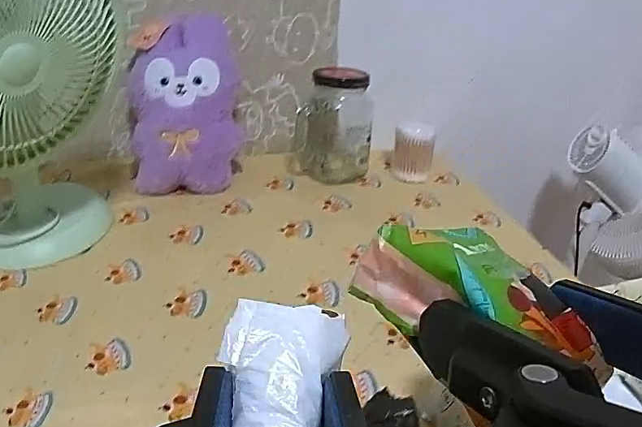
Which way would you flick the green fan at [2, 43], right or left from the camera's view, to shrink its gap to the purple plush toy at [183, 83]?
right

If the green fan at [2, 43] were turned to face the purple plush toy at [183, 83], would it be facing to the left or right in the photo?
right

